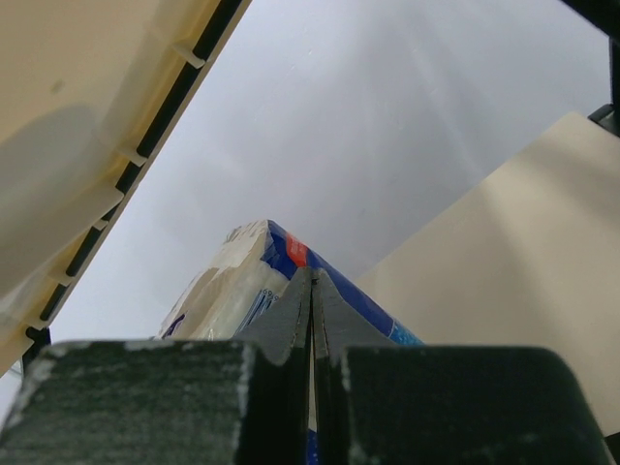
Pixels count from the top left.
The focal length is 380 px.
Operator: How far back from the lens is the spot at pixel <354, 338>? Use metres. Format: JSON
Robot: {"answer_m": 0.081}
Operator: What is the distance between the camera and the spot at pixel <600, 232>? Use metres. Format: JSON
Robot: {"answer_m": 0.160}
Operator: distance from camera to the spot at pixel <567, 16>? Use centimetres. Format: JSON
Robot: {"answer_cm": 31.1}
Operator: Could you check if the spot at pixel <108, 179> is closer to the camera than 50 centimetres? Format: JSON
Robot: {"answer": true}
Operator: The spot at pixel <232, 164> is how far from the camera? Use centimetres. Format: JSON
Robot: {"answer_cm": 41.9}
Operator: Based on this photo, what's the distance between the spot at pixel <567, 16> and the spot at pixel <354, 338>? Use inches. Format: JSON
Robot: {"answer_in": 14.4}
